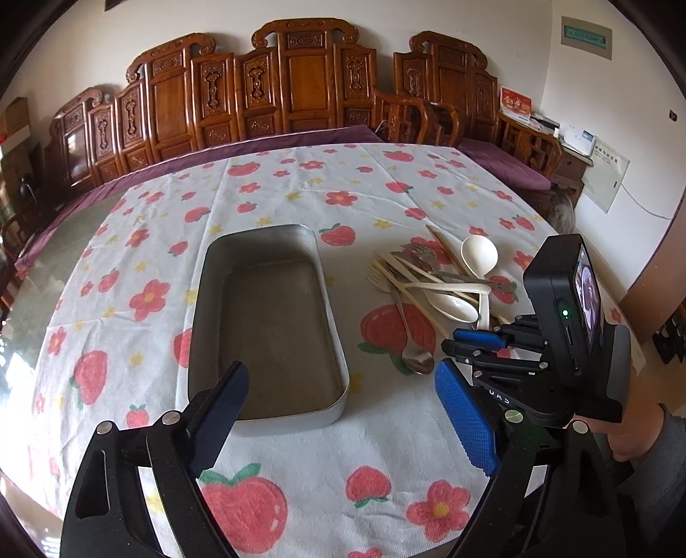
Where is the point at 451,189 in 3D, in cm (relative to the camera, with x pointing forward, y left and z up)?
(48.4, -22.5, 21.2)

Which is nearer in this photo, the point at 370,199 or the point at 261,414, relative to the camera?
the point at 261,414

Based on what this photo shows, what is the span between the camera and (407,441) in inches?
7.49

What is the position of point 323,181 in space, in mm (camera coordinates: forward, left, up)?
(477, 37, 212)

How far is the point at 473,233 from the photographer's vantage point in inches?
15.14

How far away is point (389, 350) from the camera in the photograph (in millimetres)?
249

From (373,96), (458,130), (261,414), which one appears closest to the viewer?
(261,414)

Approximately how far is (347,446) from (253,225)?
0.33 m

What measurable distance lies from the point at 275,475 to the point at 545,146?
162.2 centimetres

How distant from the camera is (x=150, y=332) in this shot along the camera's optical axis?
0.815 feet

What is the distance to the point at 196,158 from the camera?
0.93m

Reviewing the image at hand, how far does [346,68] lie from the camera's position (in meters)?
0.94

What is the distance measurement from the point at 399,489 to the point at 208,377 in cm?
18.5

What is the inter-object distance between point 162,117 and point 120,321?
125.2 centimetres

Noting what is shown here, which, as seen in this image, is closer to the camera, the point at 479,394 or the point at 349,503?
the point at 479,394

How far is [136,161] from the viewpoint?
941 millimetres

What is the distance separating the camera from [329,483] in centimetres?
16.6
